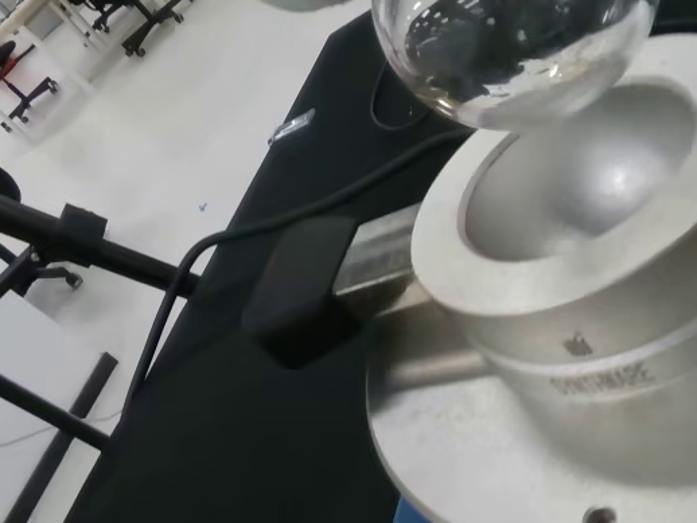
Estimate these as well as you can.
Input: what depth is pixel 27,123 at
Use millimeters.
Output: 5864 millimeters
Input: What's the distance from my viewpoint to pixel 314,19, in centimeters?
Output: 347.9 centimeters
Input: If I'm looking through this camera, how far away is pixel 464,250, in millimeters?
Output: 169 millimeters
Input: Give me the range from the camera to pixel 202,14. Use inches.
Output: 193.9 inches
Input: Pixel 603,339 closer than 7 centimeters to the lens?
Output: nope
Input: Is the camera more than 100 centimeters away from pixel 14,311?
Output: yep
